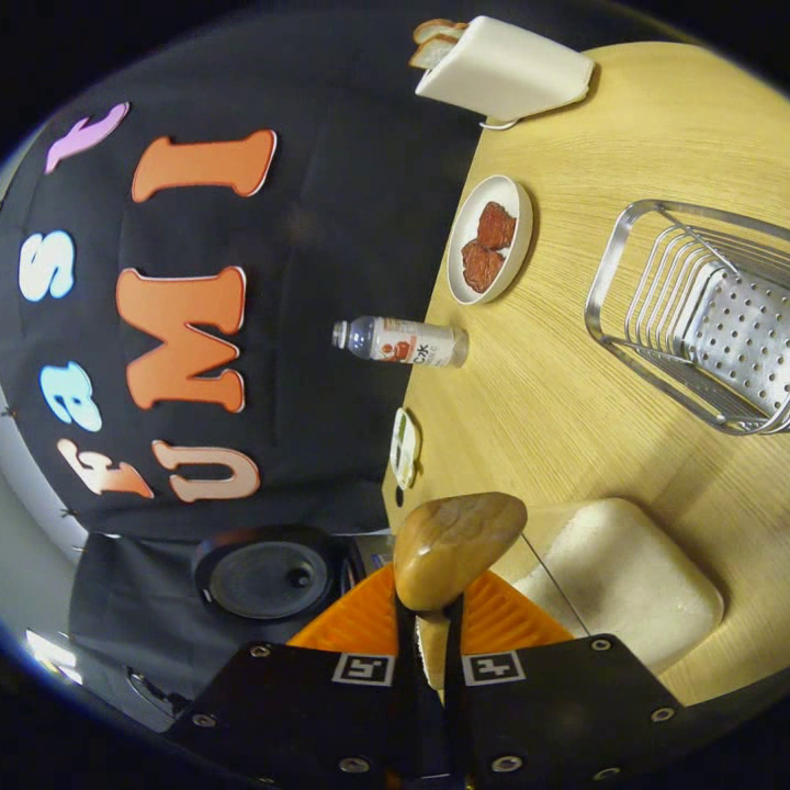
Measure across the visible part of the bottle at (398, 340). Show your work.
Actual size ≈ 19.1 cm
Edges: (334, 333), (468, 348)
Size in pixels = √((468 − 334)² + (348 − 333)²) = 135 px
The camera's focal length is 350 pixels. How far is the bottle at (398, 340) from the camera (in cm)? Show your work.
Distance = focal length × actual size ÷ size in pixels = 350 × 19.1 ÷ 135 = 49.5 cm
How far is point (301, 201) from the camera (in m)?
0.53
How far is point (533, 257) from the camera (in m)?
0.37
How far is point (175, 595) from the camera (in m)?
0.82
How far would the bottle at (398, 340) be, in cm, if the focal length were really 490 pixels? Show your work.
Distance = focal length × actual size ÷ size in pixels = 490 × 19.1 ÷ 135 = 69.3 cm
